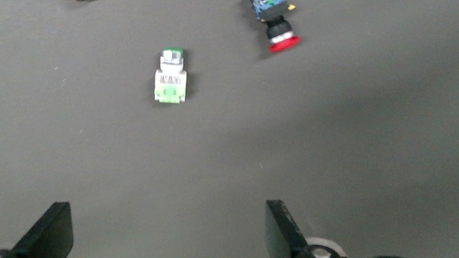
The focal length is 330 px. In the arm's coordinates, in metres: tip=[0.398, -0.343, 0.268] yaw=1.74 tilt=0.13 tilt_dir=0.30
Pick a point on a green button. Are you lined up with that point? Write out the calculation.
Green button: pixel (170, 78)
Where the gripper would land: (178, 100)
Offset right in the image ≈ -0.009 m
Offset up in the image ≈ 0.033 m
Image right, in the arm's axes = (cos(yaw), sin(yaw)) = (cos(1.74), sin(1.74)) = (-0.168, 0.986)
Image up, in the arm's axes = (-sin(yaw), cos(yaw)) = (-0.986, -0.168)
Move = offset right · image right + offset up · image up = -0.009 · (-0.168, 0.986) + 0.033 · (-0.986, -0.168) = (-0.031, -0.014) m
Goal = tip + move = (0.398, -0.343) + (-0.031, -0.014) = (0.367, -0.357) m
Distance to move = √((-0.031)² + (-0.014)²) = 0.034 m
Lined up (within 0.02 m)? 0.034 ≥ 0.02, so no
